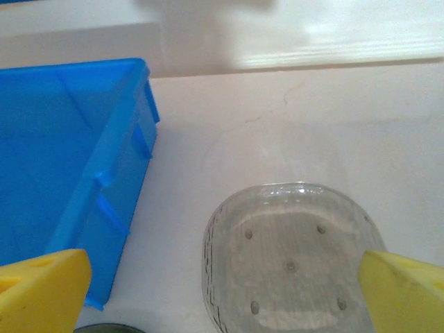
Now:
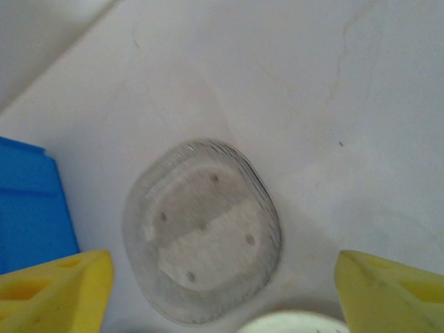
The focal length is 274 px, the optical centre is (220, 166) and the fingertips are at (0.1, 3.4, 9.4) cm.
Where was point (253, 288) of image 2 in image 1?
out of view
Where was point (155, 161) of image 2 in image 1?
[263, 185]
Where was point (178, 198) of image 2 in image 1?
[273, 226]
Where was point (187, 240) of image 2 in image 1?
[266, 269]
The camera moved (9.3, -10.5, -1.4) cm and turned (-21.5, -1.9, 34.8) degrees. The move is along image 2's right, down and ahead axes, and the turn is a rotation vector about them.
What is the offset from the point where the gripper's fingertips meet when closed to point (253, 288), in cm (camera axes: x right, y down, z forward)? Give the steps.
Same point in image 1: out of view, so can't triangulate
Depth by eye ≈ 21.8 cm
Right of the camera = (x - centre x) * depth / focal length = (253 - 220) * 21.8 / 274 = 2.6 cm
Down from the camera = (y - centre y) * depth / focal length = (288 - 166) * 21.8 / 274 = 9.7 cm
From the fingertips = (right, down, depth) - fingertips = (2.6, 9.7, 21.8) - (0.1, 3.4, 9.4) = (2.5, 6.3, 12.4) cm
Between the fingers? no
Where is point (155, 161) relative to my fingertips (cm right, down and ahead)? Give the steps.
Same point in image 1: (263, 185)
Lens distortion: small
Corrected for the turn = (263, 185) rotated by (21.5, 1.9, -34.8) degrees = (246, 52)
Parallax in y = 52 - 161 = -109 px
Pixels from centre = 52 - 166 = -114 px
Depth = (focal length * move down - pixels from centre * move ahead) / parallax = (274 * (-10.5) - (-114) * (-1.4)) / (-109) = (-2877 - 159.6) / (-109) = -3036.6 / (-109) = 27.9 cm
Right of the camera = (x - centre x) * depth / focal length = (155 - 220) * 27.9 / 274 = -6.6 cm
Down from the camera = (y - centre y) * depth / focal length = (161 - 166) * 27.9 / 274 = -0.5 cm
From the fingertips = (right, down, depth) - fingertips = (-6.6, -0.5, 27.9) - (0.1, 3.4, 9.4) = (-6.7, -3.9, 18.5) cm
Between the fingers? no
